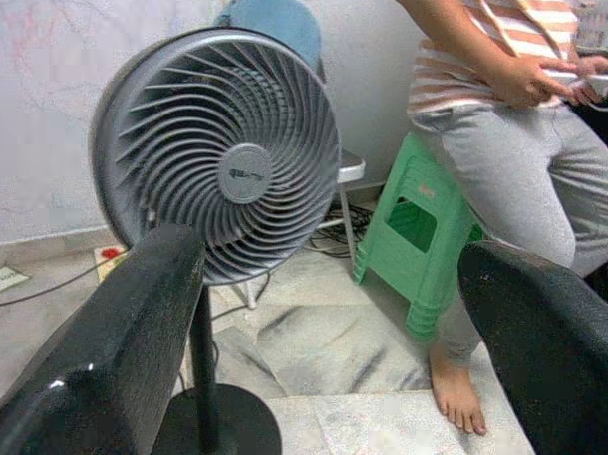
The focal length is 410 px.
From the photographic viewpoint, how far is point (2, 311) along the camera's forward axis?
104.0 centimetres

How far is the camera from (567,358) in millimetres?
65

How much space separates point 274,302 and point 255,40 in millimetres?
903

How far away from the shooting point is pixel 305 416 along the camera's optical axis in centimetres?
90.2

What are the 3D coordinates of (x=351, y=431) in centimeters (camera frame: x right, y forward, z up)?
(10.3, 88.7, -44.7)

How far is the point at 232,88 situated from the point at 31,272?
109.2 centimetres

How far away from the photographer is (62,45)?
1.01m

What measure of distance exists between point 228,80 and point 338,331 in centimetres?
87.4

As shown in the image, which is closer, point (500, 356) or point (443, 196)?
point (500, 356)

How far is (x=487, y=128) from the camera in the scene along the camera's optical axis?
32.53 inches

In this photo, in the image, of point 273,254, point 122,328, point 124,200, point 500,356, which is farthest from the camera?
point 273,254

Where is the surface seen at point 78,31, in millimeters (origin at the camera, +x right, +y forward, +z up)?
(-568, 1016, 494)

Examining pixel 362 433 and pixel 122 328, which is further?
pixel 362 433

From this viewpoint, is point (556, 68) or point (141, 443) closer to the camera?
point (141, 443)

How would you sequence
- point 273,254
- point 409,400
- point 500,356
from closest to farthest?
point 500,356, point 273,254, point 409,400

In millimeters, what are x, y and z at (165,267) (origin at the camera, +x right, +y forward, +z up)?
(-26, 76, -7)

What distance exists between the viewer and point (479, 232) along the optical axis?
3.304 feet

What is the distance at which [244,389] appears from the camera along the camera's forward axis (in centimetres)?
92.1

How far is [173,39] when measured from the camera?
1.143 feet

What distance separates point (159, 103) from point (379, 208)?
3.036 ft

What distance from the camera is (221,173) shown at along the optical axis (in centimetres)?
39.6

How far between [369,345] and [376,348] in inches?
0.78

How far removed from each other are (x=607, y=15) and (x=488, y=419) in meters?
1.20
